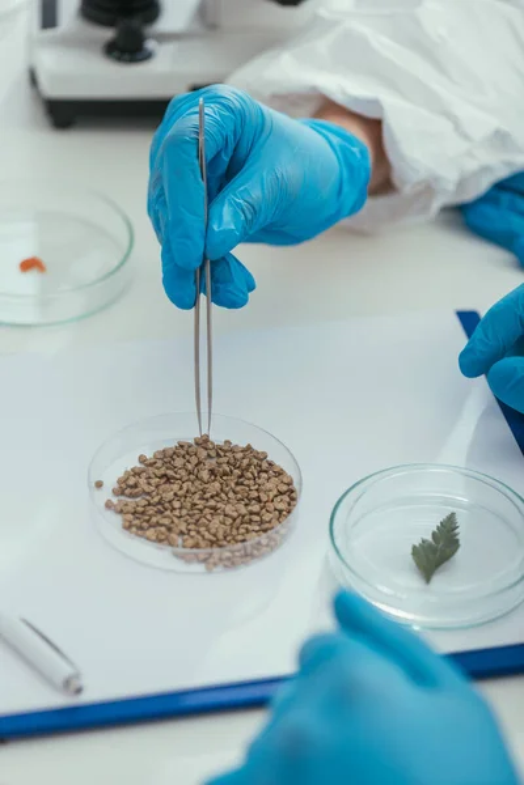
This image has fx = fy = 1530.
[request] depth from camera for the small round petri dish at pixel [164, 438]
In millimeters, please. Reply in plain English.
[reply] The depth is 662 mm.
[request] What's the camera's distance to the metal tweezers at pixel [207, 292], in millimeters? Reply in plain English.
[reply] The depth is 651 mm.
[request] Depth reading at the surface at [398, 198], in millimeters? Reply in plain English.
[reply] I'd say 802 mm.
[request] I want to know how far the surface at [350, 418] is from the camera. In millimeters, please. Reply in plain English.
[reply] Around 677 mm.
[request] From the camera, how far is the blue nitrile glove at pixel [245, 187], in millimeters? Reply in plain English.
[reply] Estimated at 673 mm.
